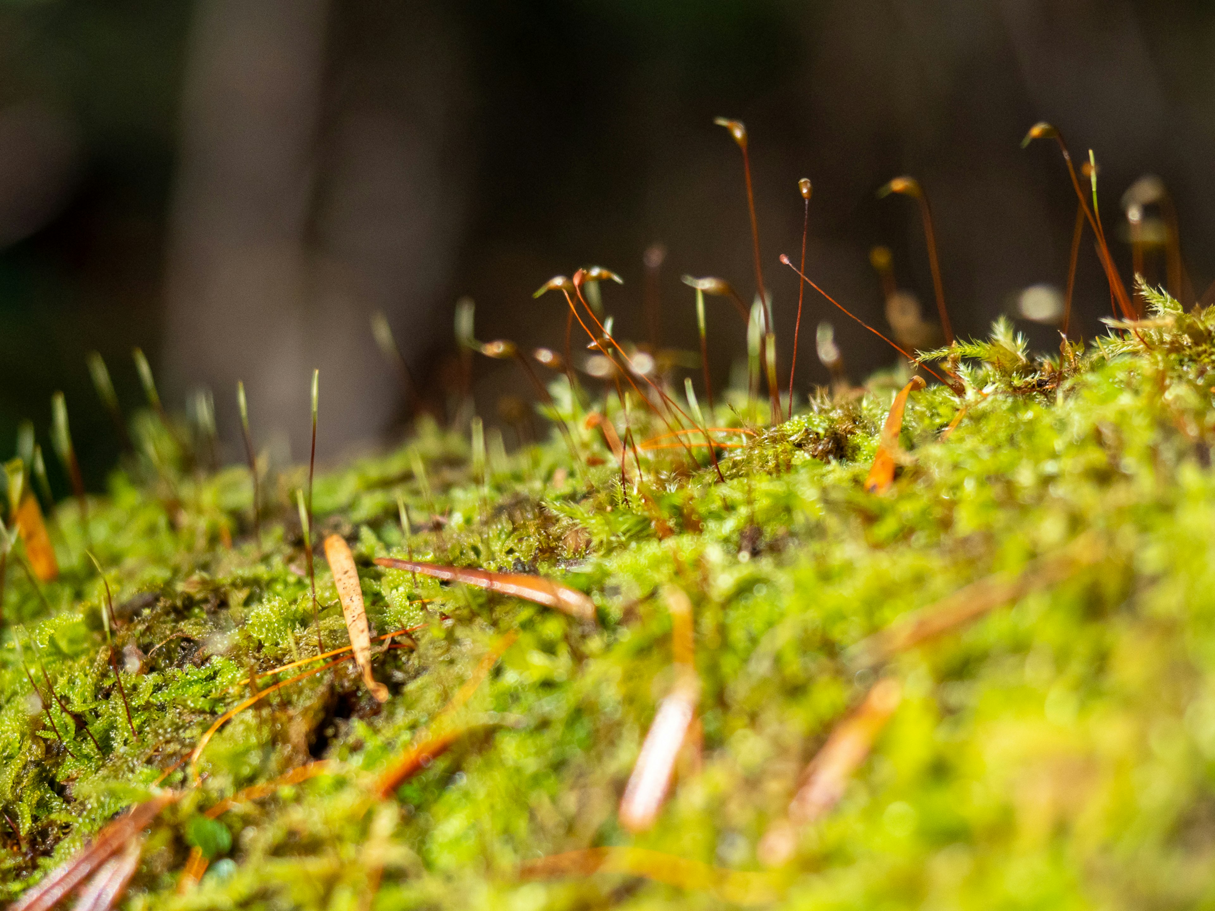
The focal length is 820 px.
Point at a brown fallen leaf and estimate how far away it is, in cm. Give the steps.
Position in the image: (978, 600)
Endpoints: (852, 659), (1102, 542)
Span in the image = √((1102 − 852)² + (659 − 542)²) = 276 px
Real span ≈ 1.3 cm
Depth = focal length × real span ÷ span in the image = 820 × 1.3 ÷ 276 = 3.9 cm
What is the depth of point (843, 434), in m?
0.06
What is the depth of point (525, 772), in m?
0.04
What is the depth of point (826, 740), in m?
0.04
